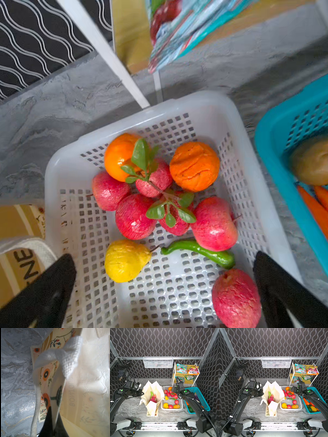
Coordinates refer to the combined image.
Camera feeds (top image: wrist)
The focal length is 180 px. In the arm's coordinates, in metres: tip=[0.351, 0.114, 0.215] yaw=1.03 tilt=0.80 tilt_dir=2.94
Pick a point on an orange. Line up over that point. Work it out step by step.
Orange: at (194, 166)
Where the gripper would land: (200, 236)
Offset right in the image ≈ -0.003 m
Offset up in the image ≈ 0.080 m
Image right, in the arm's axes = (cos(yaw), sin(yaw)) = (cos(1.03), sin(1.03)) = (0.515, 0.857)
Image up, in the arm's axes = (-sin(yaw), cos(yaw)) = (-0.857, 0.515)
Move = offset right × image right + offset up × image up = -0.003 × (0.515, 0.857) + 0.080 × (-0.857, 0.515) = (-0.070, 0.039) m
Goal = tip + move = (0.351, 0.114) + (-0.070, 0.039) = (0.281, 0.153) m
Length of the move = √((-0.070)² + 0.039²) = 0.080 m
Lined up before the move (within 0.02 m)? 0.080 ≥ 0.02, so no
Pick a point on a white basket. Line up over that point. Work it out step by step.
White basket: at (195, 104)
Where the gripper would land: (200, 236)
Offset right in the image ≈ 0.008 m (as if seen from straight overhead; perspective puts the point's pixel left of the landing spot)
Offset up in the image ≈ 0.139 m
Image right, in the arm's axes = (cos(yaw), sin(yaw)) = (cos(1.03), sin(1.03)) = (0.515, 0.857)
Image up, in the arm's axes = (-sin(yaw), cos(yaw)) = (-0.857, 0.515)
Move = offset right × image right + offset up × image up = 0.008 × (0.515, 0.857) + 0.139 × (-0.857, 0.515) = (-0.115, 0.078) m
Goal = tip + move = (0.351, 0.114) + (-0.115, 0.078) = (0.236, 0.192) m
Length of the move = √((-0.115)² + 0.078²) = 0.139 m
Lined up before the move (within 0.02 m)? 0.139 ≥ 0.02, so no
